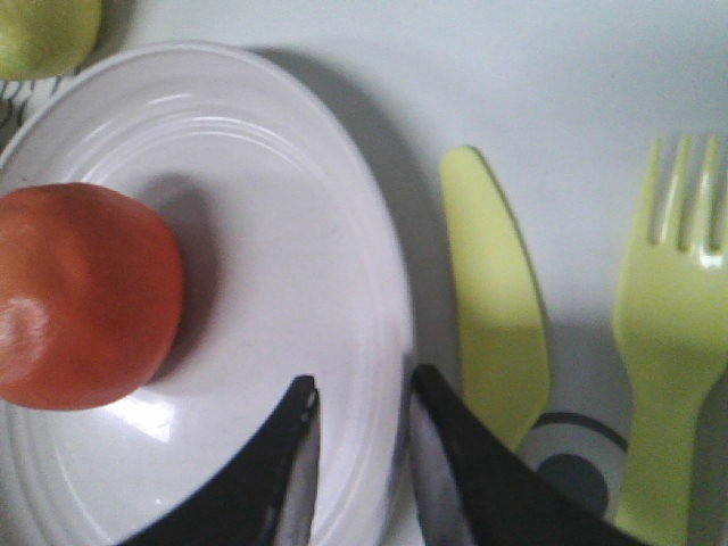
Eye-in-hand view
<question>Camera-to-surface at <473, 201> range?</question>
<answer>Approx. 14.9 cm</answer>
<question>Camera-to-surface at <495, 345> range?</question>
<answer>Approx. 14.1 cm</answer>
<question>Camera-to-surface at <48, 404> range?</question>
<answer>Approx. 15.9 cm</answer>
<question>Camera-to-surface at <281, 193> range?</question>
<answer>Approx. 18.1 cm</answer>
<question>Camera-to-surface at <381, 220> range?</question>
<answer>Approx. 15.4 cm</answer>
